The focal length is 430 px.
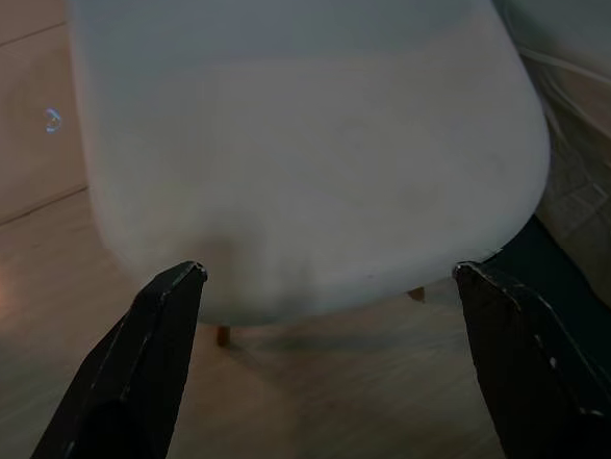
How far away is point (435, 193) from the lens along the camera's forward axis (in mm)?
395

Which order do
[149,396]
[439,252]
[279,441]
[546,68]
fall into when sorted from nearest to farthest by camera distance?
[149,396] → [439,252] → [546,68] → [279,441]

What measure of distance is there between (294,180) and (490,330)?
31.7 cm

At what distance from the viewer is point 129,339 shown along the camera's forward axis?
0.074 meters

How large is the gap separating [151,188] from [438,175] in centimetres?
26.5

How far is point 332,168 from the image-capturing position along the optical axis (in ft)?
1.325

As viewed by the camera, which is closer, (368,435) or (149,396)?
(149,396)

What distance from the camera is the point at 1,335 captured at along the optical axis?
0.788m

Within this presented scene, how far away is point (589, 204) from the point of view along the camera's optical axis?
0.528 m

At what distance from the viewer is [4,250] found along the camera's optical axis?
0.820 m

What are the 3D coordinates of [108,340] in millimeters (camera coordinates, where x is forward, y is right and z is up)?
(74, -35, -20)

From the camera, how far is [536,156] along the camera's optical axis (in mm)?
396

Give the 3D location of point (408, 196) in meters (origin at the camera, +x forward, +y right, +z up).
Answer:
(0.394, 0.096, 0.031)

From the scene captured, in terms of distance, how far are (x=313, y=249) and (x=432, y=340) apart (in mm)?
514

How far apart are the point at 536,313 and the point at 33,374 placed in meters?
0.927

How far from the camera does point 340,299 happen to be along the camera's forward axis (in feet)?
1.218

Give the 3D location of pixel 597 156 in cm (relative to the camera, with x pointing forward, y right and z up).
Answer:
(49.4, 34.1, 8.5)

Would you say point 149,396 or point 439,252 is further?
point 439,252

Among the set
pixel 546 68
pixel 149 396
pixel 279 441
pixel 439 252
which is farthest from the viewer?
pixel 279 441

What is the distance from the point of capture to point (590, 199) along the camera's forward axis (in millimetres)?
524

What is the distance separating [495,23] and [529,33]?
0.376 feet

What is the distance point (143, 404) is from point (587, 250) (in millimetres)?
632

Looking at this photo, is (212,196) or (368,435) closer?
(212,196)
